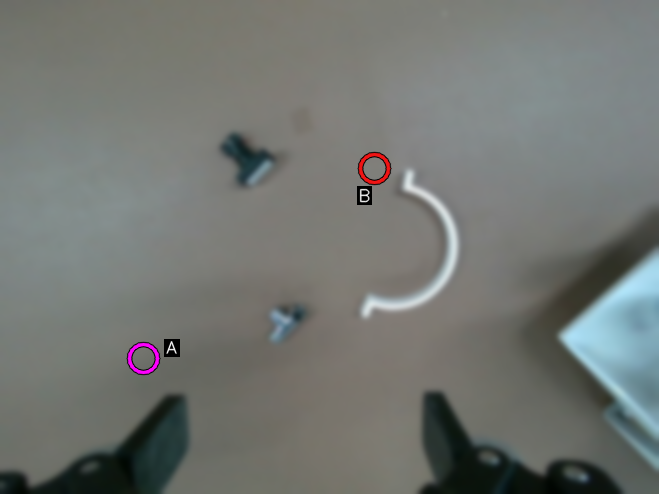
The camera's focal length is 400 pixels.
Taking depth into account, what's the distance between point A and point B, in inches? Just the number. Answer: 16.2
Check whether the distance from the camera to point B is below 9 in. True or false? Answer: false
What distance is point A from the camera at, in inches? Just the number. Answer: 21.9
